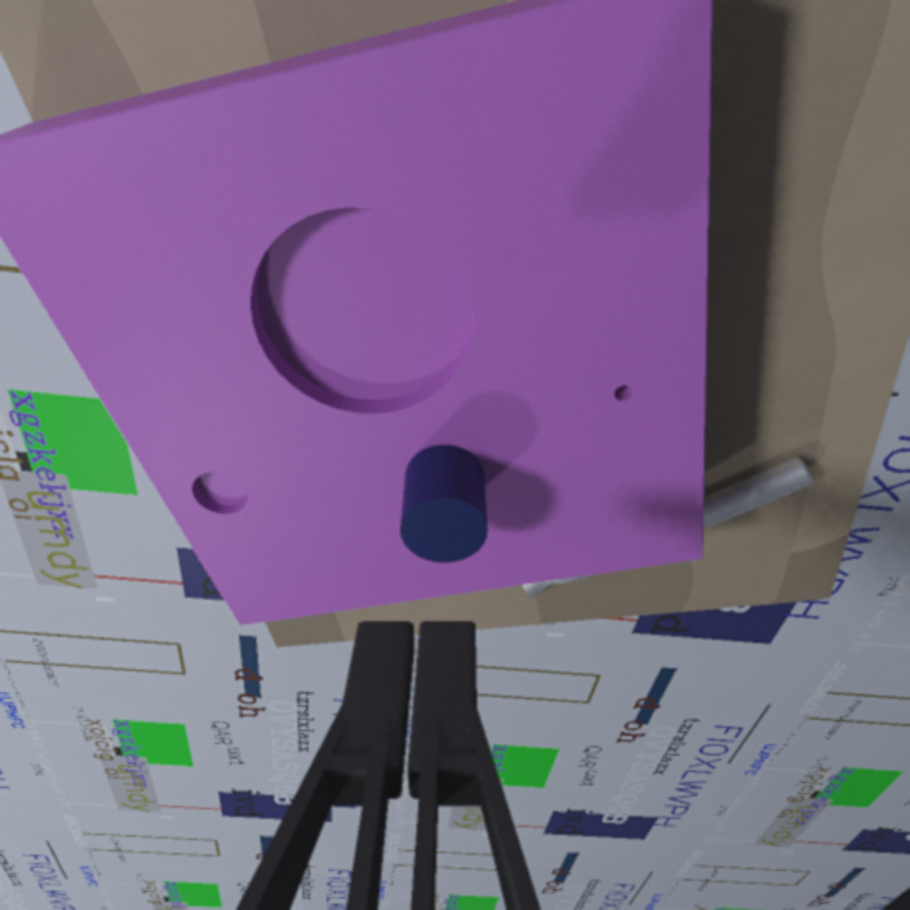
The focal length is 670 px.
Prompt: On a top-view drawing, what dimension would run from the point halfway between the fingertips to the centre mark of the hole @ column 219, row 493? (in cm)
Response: 6.7 centimetres

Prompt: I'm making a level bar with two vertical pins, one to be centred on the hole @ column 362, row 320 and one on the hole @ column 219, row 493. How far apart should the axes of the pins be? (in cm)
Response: 7.2 centimetres

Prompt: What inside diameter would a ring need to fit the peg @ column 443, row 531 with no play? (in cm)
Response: 2.3 centimetres

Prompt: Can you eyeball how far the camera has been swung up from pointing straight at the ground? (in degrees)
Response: 37°

